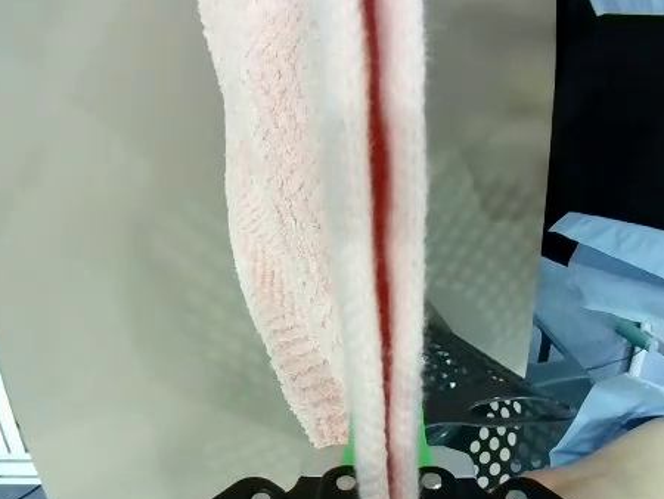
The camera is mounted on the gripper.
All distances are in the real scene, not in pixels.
Measure how far pixel (492, 130) and pixel (613, 273) are from each other. A rough figure will do. Tell me briefly.
Straight line: 0.19 m.
How far apart, point to point, are pixel (220, 188) and pixel (112, 124)? A rough figure will do. Tell me briefly.
Approximately 0.11 m.
Pixel (613, 273) is how far from the camera? A rough figure will do. Tell me briefly.
0.46 m.
0.34 m: is pixel (112, 124) farther than that from the camera? (Y/N)
Y.
What is the Euclidean distance between pixel (56, 344) and pixel (148, 31)? A rough figure will do. Tell me briefly.
~0.31 m
At what distance from the camera does pixel (492, 130) appear? A rough figure will do. Tell me briefly.
Roughly 0.51 m.
